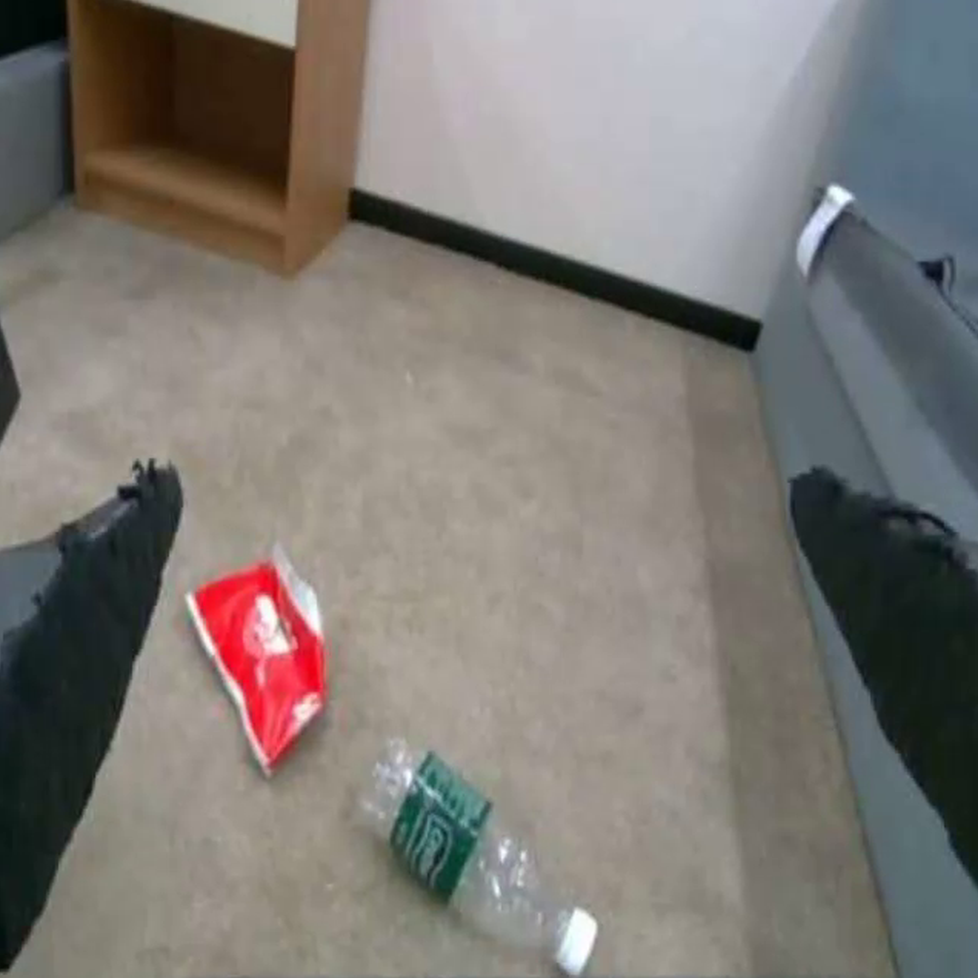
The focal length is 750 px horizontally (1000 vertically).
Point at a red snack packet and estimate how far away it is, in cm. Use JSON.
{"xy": [262, 655], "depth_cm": 61.9}
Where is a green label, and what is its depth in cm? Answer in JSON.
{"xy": [468, 854], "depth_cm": 52.2}
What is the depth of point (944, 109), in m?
1.090
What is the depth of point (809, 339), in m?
1.037
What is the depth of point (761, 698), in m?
0.758
